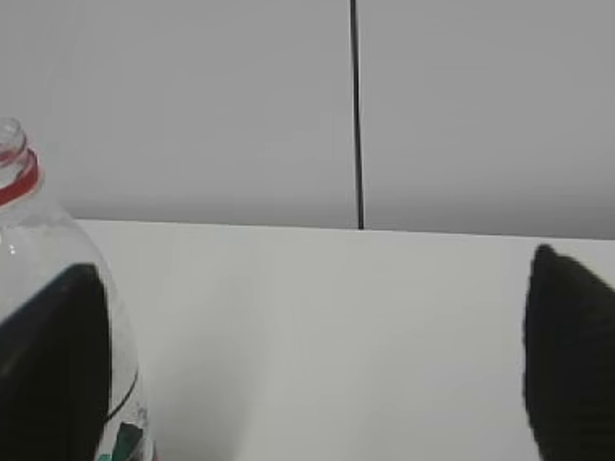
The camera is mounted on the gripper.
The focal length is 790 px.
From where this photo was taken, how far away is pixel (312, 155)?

22.2 inches

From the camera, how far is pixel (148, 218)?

24.4 inches

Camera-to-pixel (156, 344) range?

19.4 inches

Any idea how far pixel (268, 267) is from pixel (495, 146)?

6.9 inches

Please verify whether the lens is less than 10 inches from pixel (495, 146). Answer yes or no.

No

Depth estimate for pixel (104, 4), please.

20.3 inches

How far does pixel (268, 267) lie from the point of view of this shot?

21.6 inches

